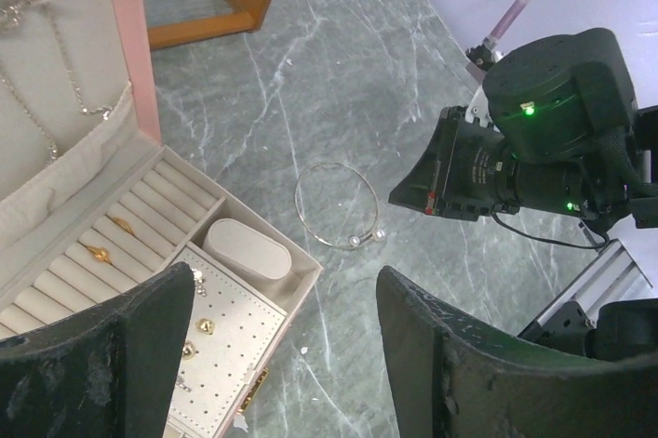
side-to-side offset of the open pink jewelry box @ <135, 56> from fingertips 0.103m to the left, roughly.
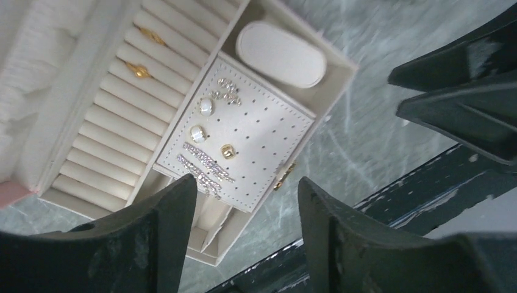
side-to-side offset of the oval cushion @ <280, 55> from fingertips 0.022m to the right, roughly.
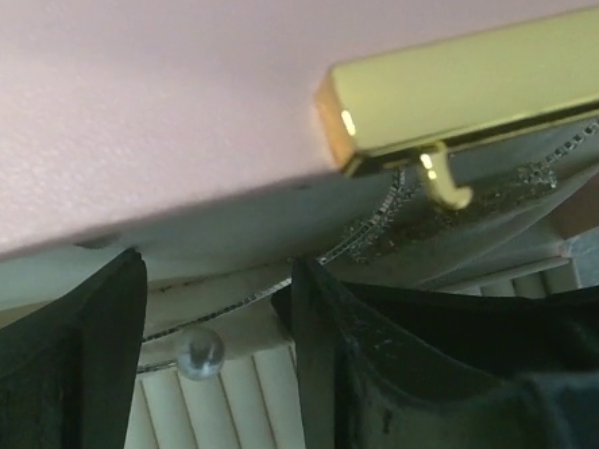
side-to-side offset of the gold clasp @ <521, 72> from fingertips 0.050m to the right, roughly.
